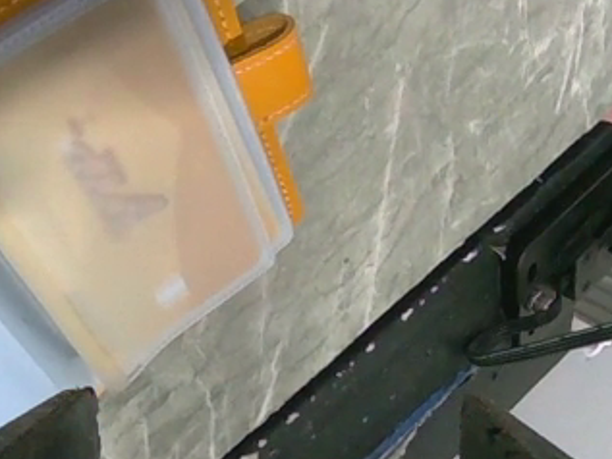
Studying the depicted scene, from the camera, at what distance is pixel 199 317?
22.6 centimetres

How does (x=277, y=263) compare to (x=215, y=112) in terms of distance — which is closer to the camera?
(x=215, y=112)

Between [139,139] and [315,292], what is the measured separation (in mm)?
105

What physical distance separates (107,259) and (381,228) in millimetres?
116

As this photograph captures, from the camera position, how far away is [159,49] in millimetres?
182

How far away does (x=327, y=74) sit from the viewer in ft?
0.791

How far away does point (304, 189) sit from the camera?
0.830 feet

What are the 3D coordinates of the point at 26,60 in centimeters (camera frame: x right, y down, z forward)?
(-5.4, -3.2, 16.5)

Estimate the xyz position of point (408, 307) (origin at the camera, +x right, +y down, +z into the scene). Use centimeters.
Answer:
(4.0, 3.1, 32.2)

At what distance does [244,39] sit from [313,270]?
9.0cm

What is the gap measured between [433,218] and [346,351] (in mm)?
59

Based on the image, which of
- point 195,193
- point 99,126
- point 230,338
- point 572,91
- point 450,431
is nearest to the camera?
point 99,126

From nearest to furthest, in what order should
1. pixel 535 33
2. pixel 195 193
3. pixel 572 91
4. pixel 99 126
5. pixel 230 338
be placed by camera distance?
1. pixel 99 126
2. pixel 195 193
3. pixel 230 338
4. pixel 535 33
5. pixel 572 91

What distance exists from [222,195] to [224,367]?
0.071 m

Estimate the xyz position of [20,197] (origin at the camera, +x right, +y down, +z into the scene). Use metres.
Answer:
(-0.060, -0.006, 0.176)

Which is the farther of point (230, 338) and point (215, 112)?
point (230, 338)

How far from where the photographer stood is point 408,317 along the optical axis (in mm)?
322

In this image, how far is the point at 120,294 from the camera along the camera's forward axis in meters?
0.204

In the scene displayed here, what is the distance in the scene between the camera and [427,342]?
341 mm

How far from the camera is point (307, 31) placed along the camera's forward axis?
0.756ft

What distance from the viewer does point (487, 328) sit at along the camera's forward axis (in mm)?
370

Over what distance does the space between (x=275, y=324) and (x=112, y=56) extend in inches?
4.67

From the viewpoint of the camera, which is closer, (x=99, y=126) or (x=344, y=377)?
(x=99, y=126)
